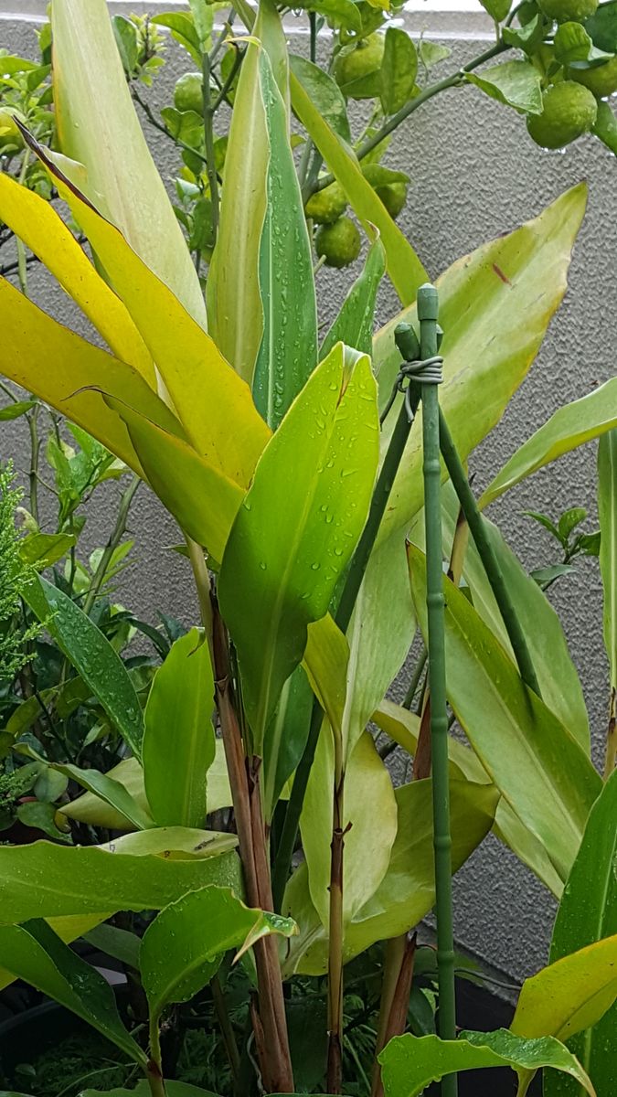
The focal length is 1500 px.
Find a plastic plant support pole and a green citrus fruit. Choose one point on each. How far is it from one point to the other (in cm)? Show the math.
Plastic plant support pole: pixel (343, 623), depth ~ 108.5 cm
Green citrus fruit: pixel (562, 115), depth ~ 130.7 cm
Gap in the image plane ~ 47.5 cm
Depth gap = 130.7 - 108.5 = 22.2 cm
Distance = sqrt(gap in the image plane**2 + depth gap**2) = sqrt(47.5**2 + 22.2**2) = 52.4 cm
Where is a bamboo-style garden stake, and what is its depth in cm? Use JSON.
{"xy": [440, 669], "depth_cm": 99.5}
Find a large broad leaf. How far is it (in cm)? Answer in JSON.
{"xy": [298, 527], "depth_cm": 91.4}
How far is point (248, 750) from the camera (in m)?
1.06
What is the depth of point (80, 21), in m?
1.04
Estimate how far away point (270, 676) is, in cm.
99.1
